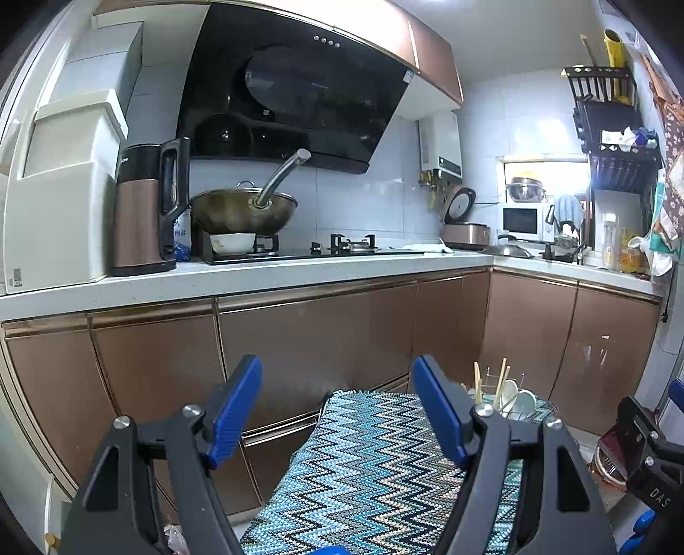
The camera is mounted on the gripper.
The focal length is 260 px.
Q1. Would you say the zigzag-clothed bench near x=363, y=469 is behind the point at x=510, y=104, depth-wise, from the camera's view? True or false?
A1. False.

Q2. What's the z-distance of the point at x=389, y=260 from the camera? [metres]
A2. Approximately 0.669 metres.

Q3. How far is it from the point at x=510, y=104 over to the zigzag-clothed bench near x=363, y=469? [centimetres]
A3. They're about 215.5 centimetres apart.

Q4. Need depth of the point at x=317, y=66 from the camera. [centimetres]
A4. Roughly 66.8 centimetres.

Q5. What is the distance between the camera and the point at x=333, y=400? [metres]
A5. Looks like 0.614 metres.

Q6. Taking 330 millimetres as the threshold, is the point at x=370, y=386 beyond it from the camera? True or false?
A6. True.

